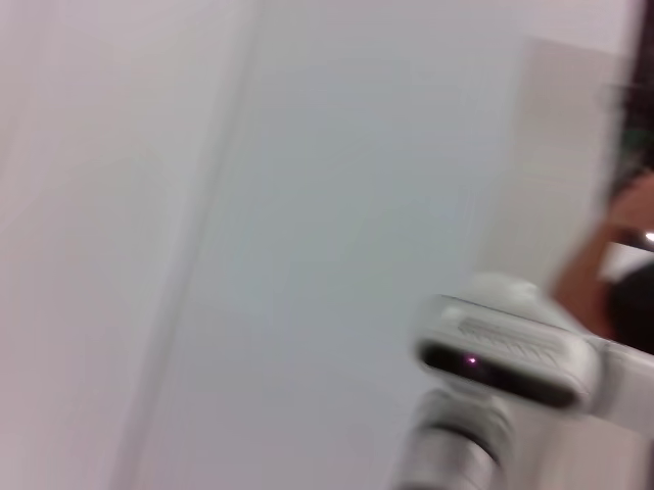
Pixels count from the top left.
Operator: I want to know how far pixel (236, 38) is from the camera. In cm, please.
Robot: 83.2 centimeters.
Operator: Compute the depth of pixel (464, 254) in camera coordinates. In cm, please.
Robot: Roughly 81.6 centimeters from the viewpoint.
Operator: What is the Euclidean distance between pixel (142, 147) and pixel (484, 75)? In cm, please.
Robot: 45.9 centimeters or so.
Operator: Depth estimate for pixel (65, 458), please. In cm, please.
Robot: Depth: 69.9 centimeters.
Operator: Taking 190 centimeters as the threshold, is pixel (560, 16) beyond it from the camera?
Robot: No
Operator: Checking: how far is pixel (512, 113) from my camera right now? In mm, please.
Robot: I'd estimate 837 millimeters.
